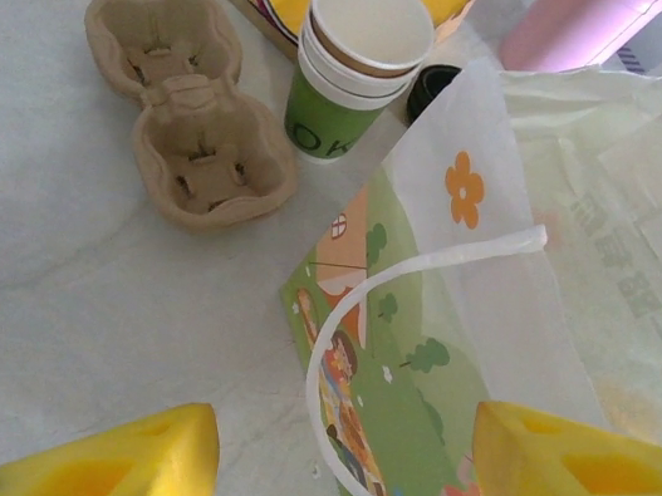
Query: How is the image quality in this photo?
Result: Slightly soft and grainy, with muted light
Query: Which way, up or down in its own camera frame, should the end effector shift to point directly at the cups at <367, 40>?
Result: up
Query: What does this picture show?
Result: A robot's yellow gripper fingers are above a pale surface holding a colorful illustrated paper bag with a white handle, stacked paper cups and a brown molded cup carrier.
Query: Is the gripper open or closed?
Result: The gripper is open, with its two yellow fingers wide apart.
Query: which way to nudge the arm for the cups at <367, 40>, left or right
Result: right
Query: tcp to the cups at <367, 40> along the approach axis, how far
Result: around 278 millimetres
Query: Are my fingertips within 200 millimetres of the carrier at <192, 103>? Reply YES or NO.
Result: NO
